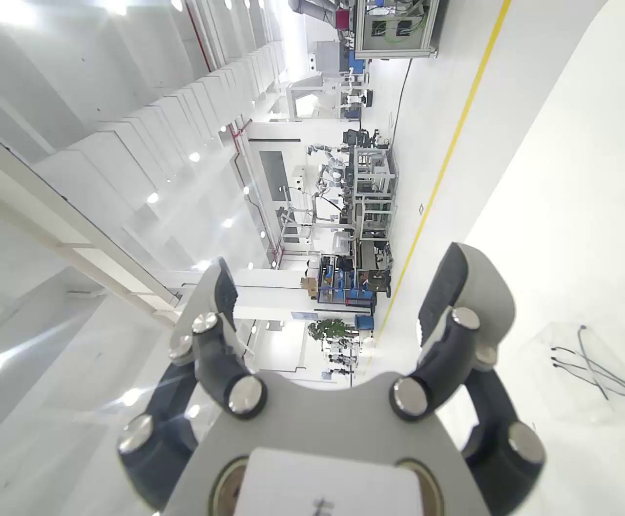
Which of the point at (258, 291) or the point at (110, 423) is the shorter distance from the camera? The point at (110, 423)
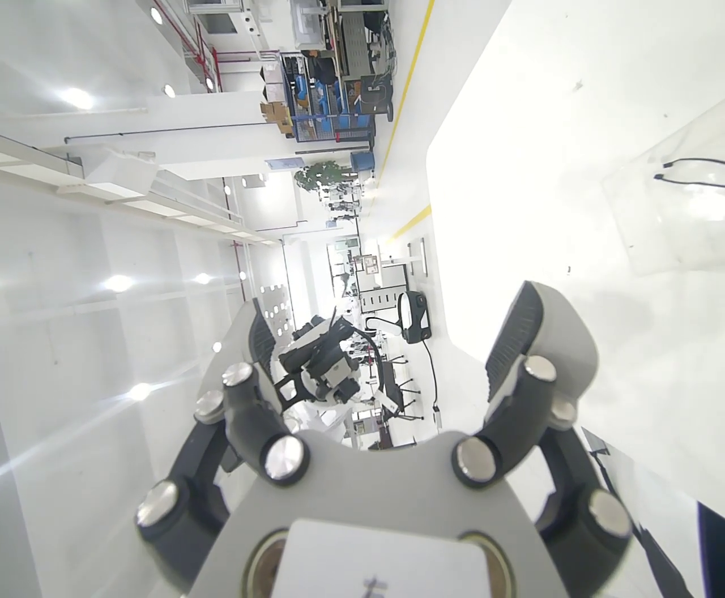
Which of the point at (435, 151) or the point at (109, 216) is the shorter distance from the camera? The point at (435, 151)
